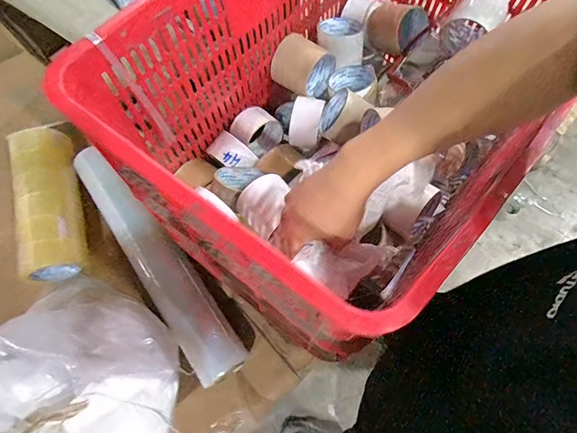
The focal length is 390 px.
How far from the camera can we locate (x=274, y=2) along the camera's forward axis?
0.584m

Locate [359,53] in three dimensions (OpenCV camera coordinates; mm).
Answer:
(126, -289, 674)

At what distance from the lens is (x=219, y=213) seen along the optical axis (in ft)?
1.112

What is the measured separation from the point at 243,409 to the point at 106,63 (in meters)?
0.570

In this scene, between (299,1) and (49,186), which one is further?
(49,186)

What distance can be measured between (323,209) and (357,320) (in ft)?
0.477

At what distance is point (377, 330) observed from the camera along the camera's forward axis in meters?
0.297

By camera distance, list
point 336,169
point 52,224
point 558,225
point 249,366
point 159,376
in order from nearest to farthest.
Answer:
point 336,169, point 159,376, point 249,366, point 52,224, point 558,225

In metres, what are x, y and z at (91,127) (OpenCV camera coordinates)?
(-0.183, -0.083, 0.380)

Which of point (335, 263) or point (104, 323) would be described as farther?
point (104, 323)

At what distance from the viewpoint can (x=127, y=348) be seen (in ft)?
1.757

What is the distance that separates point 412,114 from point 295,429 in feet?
3.968

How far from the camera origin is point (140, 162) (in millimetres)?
366

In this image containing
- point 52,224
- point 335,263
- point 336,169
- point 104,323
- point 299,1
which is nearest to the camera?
point 336,169

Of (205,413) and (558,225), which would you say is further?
(558,225)

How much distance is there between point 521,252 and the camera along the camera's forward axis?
1488 mm

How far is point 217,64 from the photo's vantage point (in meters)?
0.564

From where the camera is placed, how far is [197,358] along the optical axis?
0.650 metres

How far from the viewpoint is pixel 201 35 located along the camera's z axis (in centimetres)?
51.5

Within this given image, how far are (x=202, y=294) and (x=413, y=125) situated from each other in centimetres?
48.2

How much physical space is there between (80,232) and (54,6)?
0.421m

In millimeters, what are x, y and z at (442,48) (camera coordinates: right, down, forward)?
(261, -286, 635)

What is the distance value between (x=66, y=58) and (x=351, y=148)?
0.955 ft
